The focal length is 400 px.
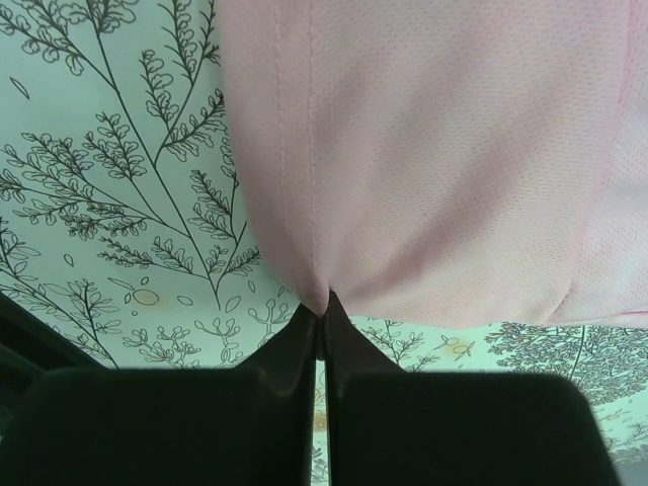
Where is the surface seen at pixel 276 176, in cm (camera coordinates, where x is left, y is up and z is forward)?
(1.3, 1.9, 10.7)

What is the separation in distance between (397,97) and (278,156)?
33mm

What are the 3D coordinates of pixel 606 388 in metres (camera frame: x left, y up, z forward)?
(-0.161, -0.080, 0.224)

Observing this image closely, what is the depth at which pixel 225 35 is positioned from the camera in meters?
0.08

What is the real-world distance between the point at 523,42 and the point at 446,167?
34 millimetres

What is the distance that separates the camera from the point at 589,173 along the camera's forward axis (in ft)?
0.37

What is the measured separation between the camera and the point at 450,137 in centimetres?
10.4

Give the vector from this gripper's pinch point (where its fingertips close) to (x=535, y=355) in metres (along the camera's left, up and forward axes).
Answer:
(-0.104, -0.034, 0.043)

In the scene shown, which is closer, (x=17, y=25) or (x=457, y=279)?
(x=17, y=25)

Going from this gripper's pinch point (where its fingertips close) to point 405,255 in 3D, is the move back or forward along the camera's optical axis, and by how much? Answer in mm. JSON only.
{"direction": "back", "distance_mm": 18}

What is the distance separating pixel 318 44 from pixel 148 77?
0.129ft

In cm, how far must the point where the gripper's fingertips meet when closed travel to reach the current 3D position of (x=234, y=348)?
5.1

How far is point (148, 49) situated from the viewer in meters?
0.09

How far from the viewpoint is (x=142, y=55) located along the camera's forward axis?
0.09m

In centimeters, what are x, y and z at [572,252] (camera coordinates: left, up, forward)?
(-8.4, -0.2, 13.3)

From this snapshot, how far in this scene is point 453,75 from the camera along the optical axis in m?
0.09

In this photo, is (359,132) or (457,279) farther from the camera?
(457,279)

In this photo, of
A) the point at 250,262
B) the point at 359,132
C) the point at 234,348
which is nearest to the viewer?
the point at 359,132

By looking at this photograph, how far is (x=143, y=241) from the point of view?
12.5 cm

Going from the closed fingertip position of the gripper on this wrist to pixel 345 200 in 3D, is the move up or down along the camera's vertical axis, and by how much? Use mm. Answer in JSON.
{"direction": "up", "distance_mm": 33}

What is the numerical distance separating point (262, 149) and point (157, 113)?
0.087ft

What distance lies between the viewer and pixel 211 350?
17.2cm

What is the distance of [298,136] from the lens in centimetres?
10.0

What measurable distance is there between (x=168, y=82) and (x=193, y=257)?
0.06m

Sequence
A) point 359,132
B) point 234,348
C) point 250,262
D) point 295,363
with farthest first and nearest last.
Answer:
1. point 234,348
2. point 250,262
3. point 359,132
4. point 295,363

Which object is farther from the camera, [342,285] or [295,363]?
[342,285]

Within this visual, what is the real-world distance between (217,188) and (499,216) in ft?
0.28
